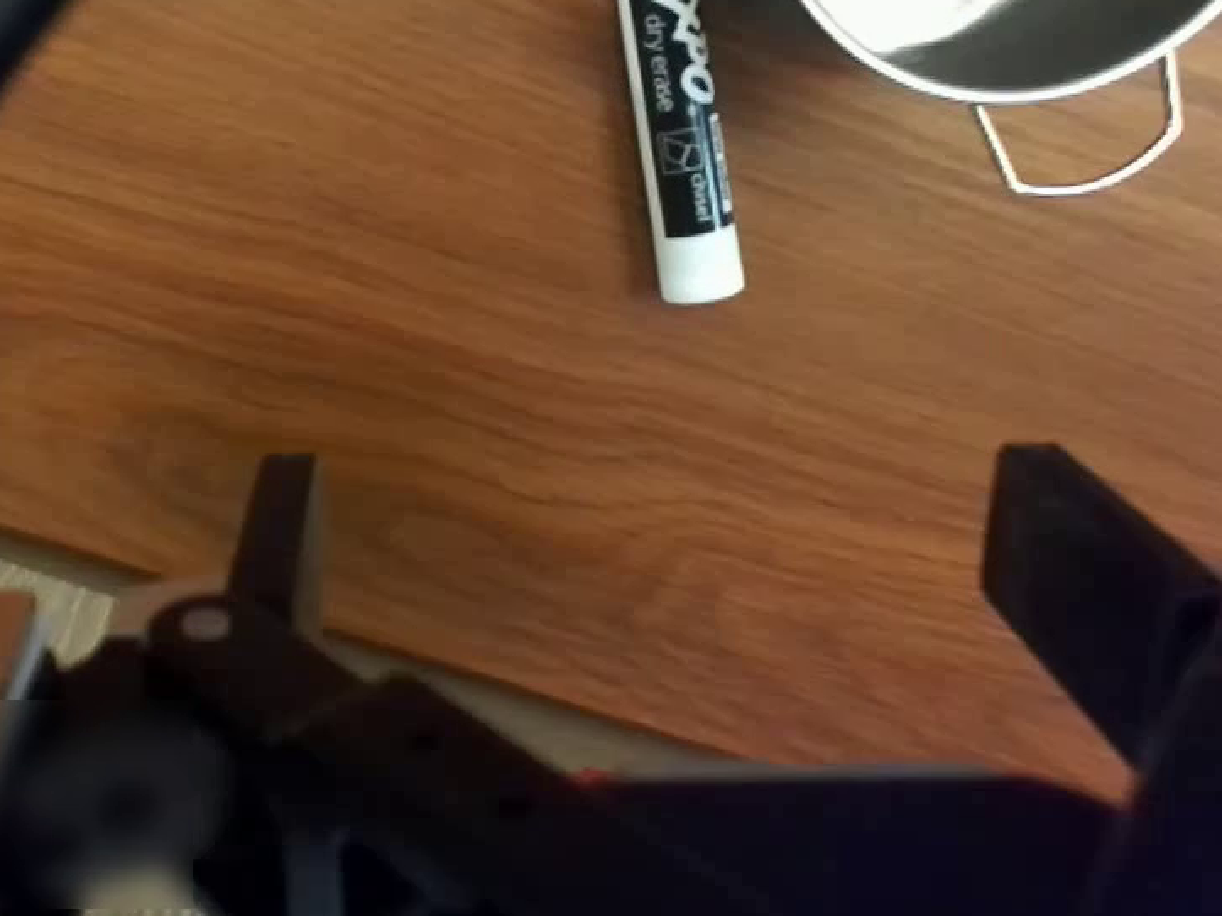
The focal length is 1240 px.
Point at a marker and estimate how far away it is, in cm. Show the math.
Position in the image: (663, 32)
Edges: (616, 25), (698, 13)
Span in the image = √((698 - 616)² + (25 - 13)²) = 83 px
True span ≈ 1.8 cm
Distance from the camera = focal length · true span / span in the image = 1240 · 1.8 / 83 = 26.9 cm
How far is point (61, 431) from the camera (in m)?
0.303
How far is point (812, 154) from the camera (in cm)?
29.2
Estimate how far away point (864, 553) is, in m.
0.319
